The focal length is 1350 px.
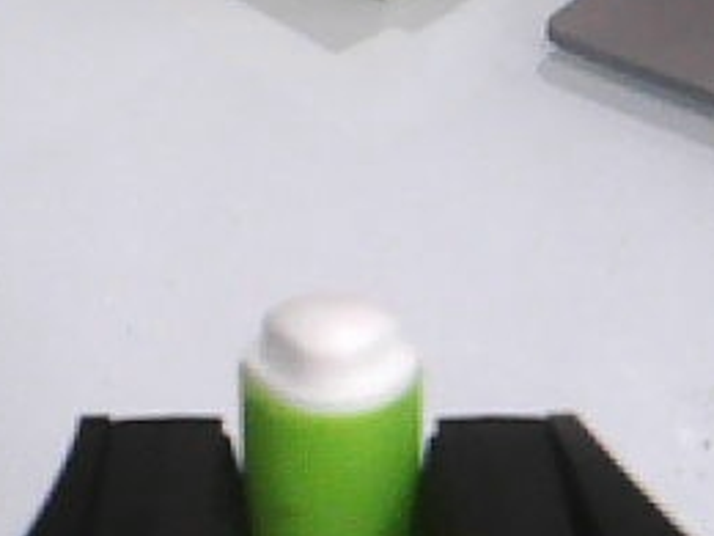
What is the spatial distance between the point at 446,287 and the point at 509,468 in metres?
0.262

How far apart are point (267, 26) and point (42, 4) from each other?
8.6 centimetres

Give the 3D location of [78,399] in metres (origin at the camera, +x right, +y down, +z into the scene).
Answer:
(-0.069, 0.033, 0.337)

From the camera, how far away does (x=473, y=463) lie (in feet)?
0.364

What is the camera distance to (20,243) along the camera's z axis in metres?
0.382

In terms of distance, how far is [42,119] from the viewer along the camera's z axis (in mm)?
432

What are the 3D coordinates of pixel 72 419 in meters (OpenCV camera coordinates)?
(-0.069, 0.037, 0.332)

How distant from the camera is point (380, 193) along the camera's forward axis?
40.4 centimetres

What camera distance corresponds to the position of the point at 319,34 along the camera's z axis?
1.563 feet

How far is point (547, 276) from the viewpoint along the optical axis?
377 millimetres

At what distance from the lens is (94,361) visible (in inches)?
13.67

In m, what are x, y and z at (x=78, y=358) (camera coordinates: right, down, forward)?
(-0.072, 0.023, 0.348)

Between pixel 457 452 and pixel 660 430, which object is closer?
pixel 457 452

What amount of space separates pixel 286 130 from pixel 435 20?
0.088 m

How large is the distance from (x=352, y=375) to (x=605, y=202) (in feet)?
1.011

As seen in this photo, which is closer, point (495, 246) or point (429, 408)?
point (429, 408)

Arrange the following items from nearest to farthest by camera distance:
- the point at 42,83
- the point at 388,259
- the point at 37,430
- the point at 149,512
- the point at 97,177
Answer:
the point at 149,512, the point at 37,430, the point at 388,259, the point at 97,177, the point at 42,83

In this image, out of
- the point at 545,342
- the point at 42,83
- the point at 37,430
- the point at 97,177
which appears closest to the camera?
the point at 37,430

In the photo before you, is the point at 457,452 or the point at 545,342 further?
the point at 545,342

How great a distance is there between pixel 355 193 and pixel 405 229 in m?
0.022

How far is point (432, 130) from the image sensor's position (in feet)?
1.412

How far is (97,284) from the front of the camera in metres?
0.370

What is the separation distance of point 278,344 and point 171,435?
0.47 inches
